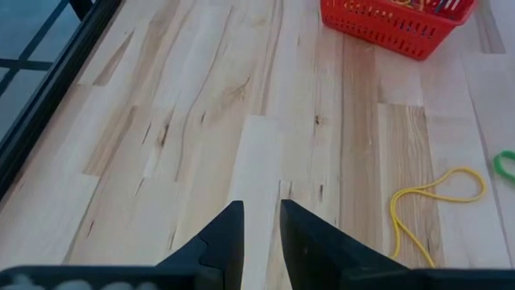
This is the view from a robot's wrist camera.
In the wrist camera image, the vertical offset of the small red square plastic bin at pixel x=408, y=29 from the gripper's pointing line is 8.4 centimeters up.
Laterally, the small red square plastic bin lies away from the gripper tips by 16.2 centimeters to the right.
Along the tool axis, the small red square plastic bin sits beyond the tool tip by 22.1 centimeters.
